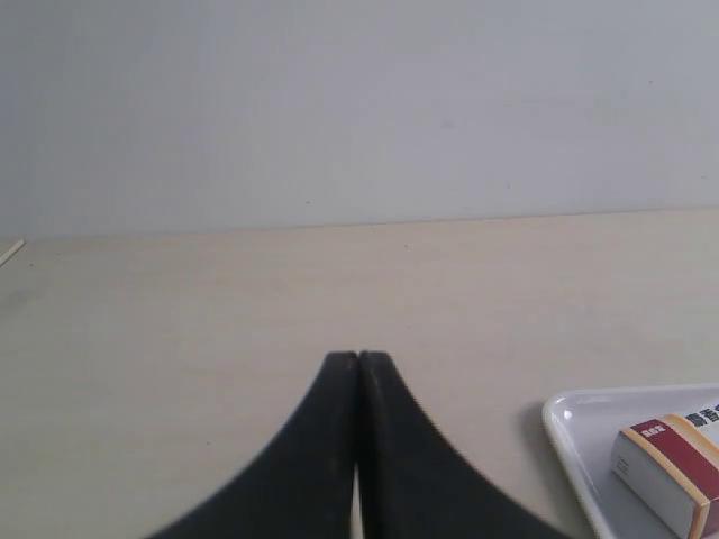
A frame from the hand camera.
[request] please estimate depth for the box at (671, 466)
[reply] It's about 288 millimeters away.
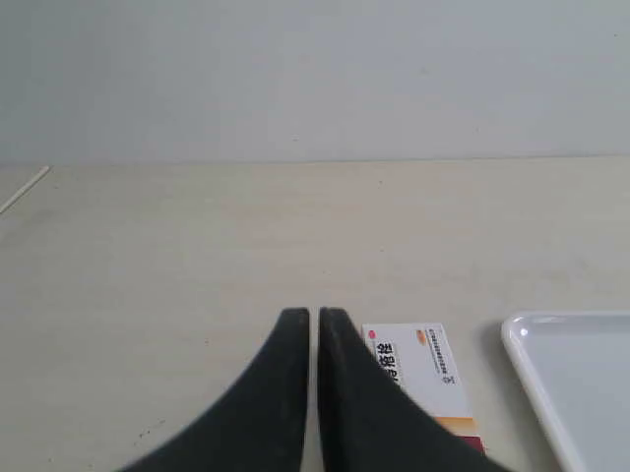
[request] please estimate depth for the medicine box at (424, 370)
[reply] It's about 344 millimeters away.
